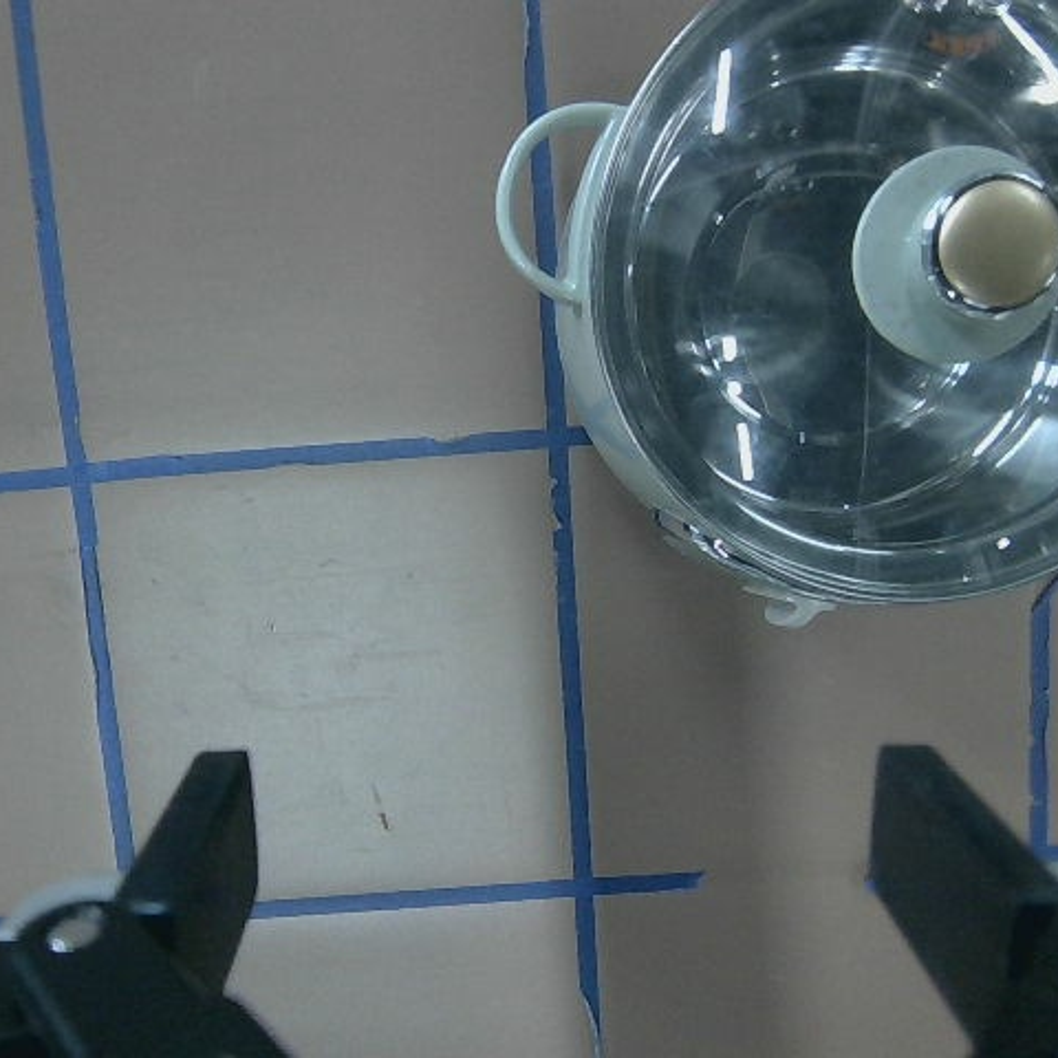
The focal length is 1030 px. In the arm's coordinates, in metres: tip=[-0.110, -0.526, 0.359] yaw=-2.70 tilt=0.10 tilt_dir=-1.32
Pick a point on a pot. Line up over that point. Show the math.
Pot: at (862, 287)
Spot straight below the gripper: (515, 522)
Offset right in the picture ≈ 0.111 m
Offset up in the picture ≈ 0.094 m
Picture right, in the arm's axes = (cos(yaw), sin(yaw)) = (cos(-2.70), sin(-2.70)) = (-0.904, -0.427)
Picture up, in the arm's axes = (-sin(yaw), cos(yaw)) = (0.427, -0.904)
Move = offset right × picture right + offset up × picture up = 0.111 × (-0.904, -0.427) + 0.094 × (0.427, -0.904) = (-0.060, -0.132) m
New position = tip + move = (-0.110, -0.526) + (-0.060, -0.132) = (-0.170, -0.658) m
Length of the move = √((-0.060)² + (-0.132)²) = 0.145 m
Lined up already (within 0.02 m)? 0.145 ≥ 0.02, so no
